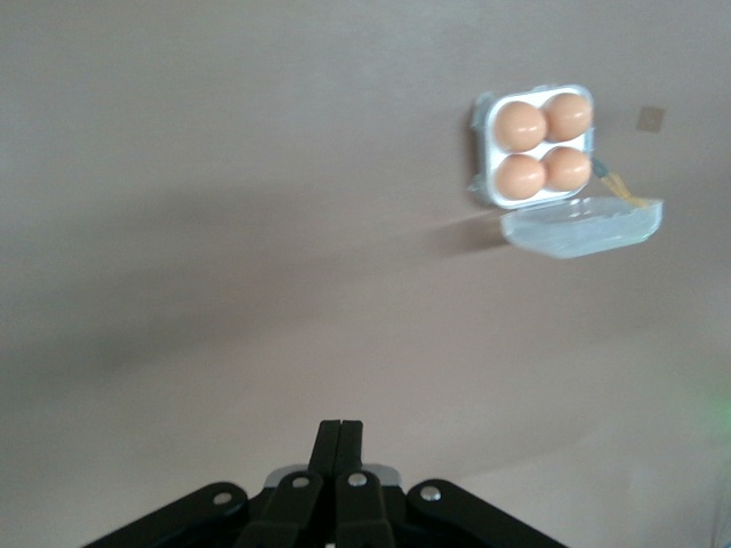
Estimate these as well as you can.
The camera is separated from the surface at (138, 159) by 361 millimetres.
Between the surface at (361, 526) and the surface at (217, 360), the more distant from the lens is the surface at (217, 360).
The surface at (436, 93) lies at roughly 396 millimetres from the camera.
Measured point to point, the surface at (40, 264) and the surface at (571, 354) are 557 millimetres apart.
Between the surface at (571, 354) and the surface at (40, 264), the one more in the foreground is the surface at (40, 264).
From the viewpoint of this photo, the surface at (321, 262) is 426 millimetres away.
